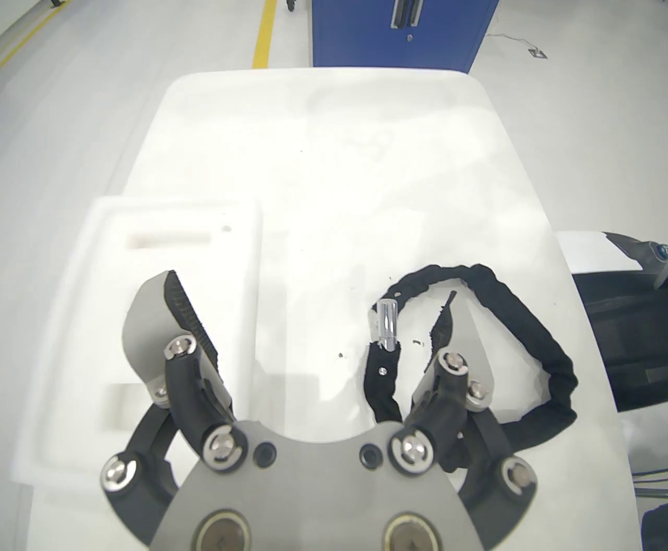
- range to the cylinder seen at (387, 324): 23.8 cm.
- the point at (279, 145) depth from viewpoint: 38.4 cm.
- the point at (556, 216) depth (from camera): 106.4 cm.
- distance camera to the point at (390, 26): 79.0 cm.
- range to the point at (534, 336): 24.2 cm.
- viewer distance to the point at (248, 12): 180.2 cm.
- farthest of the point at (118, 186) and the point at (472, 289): The point at (118, 186).
